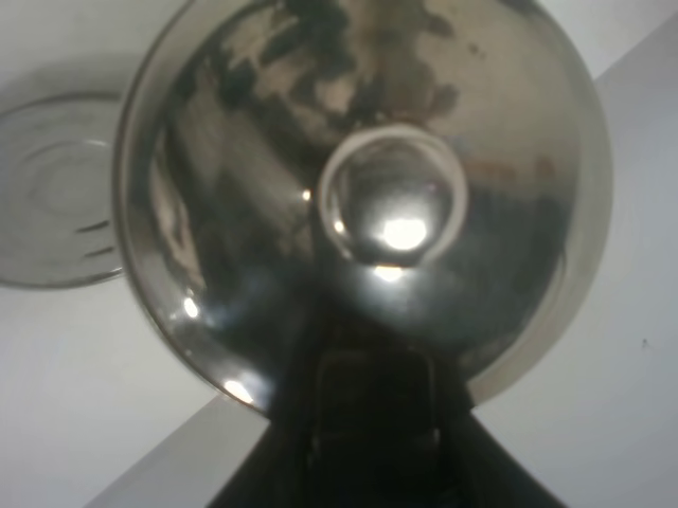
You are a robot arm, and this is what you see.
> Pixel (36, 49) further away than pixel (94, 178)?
no
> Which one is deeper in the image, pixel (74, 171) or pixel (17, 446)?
pixel (17, 446)
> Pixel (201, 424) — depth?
439 mm
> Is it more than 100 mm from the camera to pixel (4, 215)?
yes
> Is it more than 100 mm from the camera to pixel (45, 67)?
yes
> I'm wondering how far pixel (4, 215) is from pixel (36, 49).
67 mm
